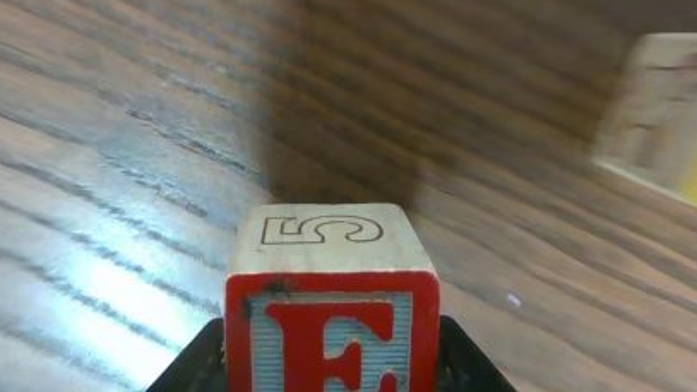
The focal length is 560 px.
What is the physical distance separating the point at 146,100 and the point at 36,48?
0.025 meters

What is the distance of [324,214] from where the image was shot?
0.101 metres

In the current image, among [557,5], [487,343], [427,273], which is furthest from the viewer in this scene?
[487,343]

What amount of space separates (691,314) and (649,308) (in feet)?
0.034

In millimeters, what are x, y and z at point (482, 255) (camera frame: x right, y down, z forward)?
(30, 13, 130)

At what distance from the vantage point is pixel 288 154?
12.0 centimetres

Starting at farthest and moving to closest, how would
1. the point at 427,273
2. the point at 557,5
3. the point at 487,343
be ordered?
the point at 487,343 → the point at 557,5 → the point at 427,273

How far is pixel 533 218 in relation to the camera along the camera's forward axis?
0.419ft

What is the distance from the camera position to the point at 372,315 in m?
0.080

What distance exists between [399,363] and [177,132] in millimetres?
68

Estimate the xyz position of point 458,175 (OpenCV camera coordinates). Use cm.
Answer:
(2.4, -0.5, 12.4)

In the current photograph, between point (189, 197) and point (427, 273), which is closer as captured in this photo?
point (427, 273)

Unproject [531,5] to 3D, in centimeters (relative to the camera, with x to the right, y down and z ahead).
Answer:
(3.8, -4.0, 11.5)

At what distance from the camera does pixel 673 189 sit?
0.098 meters

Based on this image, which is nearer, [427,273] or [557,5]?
[427,273]

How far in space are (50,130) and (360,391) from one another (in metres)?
0.085

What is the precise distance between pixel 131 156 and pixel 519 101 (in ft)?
0.278

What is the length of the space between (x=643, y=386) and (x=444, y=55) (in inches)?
3.74

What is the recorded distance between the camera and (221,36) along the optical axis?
4.43 inches

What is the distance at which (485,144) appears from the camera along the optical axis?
0.402 ft

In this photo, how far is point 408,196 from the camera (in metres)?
0.125

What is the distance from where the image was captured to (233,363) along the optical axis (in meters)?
0.079

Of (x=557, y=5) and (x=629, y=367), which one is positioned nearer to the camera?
(x=557, y=5)
